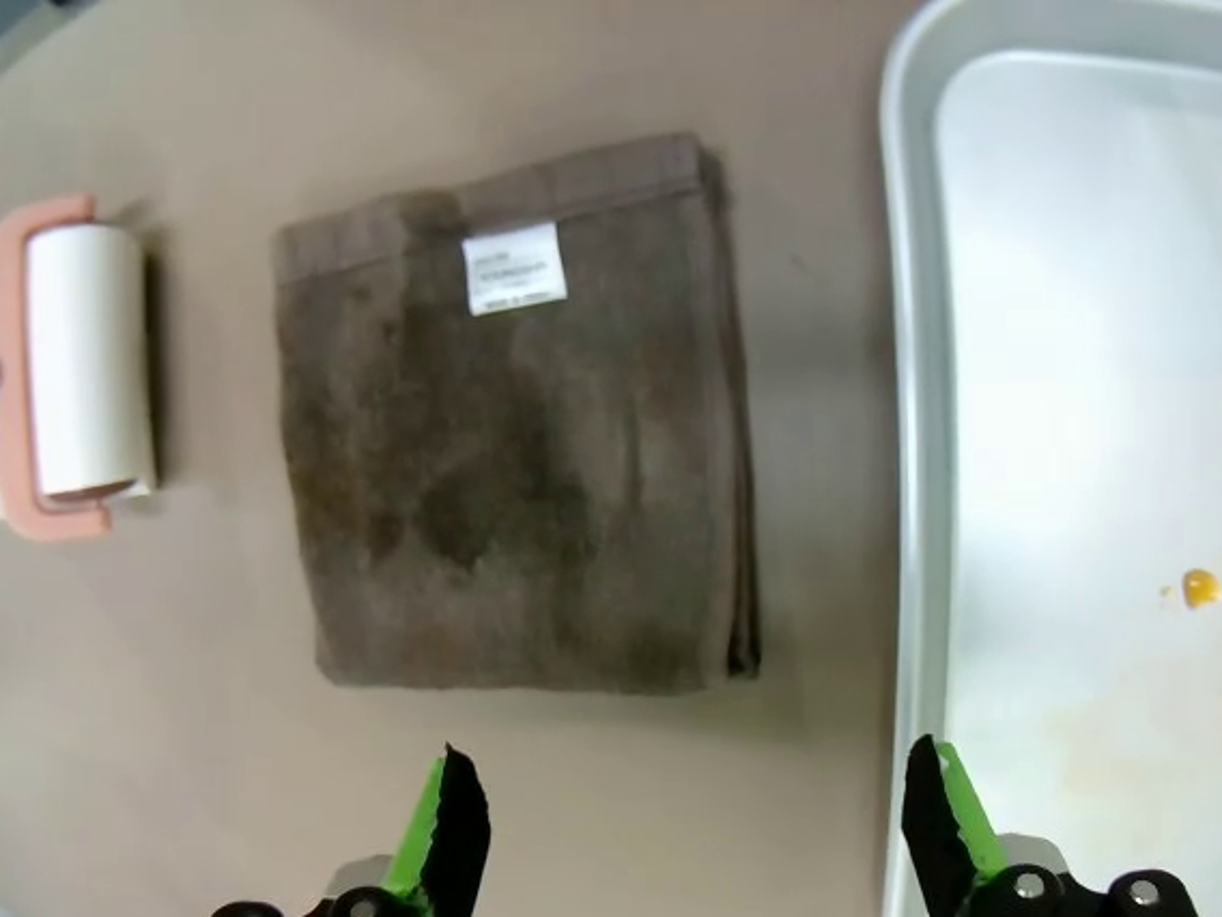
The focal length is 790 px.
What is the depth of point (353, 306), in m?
0.24
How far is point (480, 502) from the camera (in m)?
0.24
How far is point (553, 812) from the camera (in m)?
0.27
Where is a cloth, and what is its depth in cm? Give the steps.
Pixel: (526, 420)
Edges: (488, 179), (545, 688)
Apparent size = √((545 − 488)² + (688 − 179)²) = 512 px
Physical size ≈ 16.0 cm
Depth = focal length × physical size / apparent size = 790 × 16.0 / 512 = 24.7 cm
